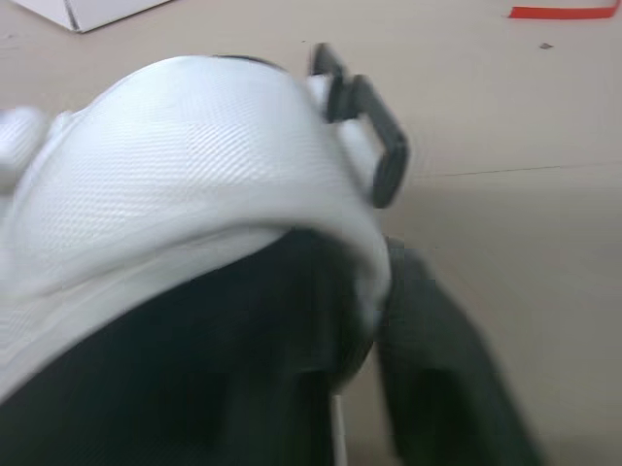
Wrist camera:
> Is the point at x=94, y=287 at less than 2 in from the camera? Return a boolean.
False
> Is the point at x=181, y=151 at less than 2.1 in from the camera? Return a boolean.
False
> Is the point at x=12, y=315 at less than 5 in from the camera? Return a boolean.
True
> Is the point at x=113, y=21 at less than 20 in from the camera? Return a boolean.
True
> Is the point at x=93, y=168 at less than 7 in from the camera? Return a boolean.
True
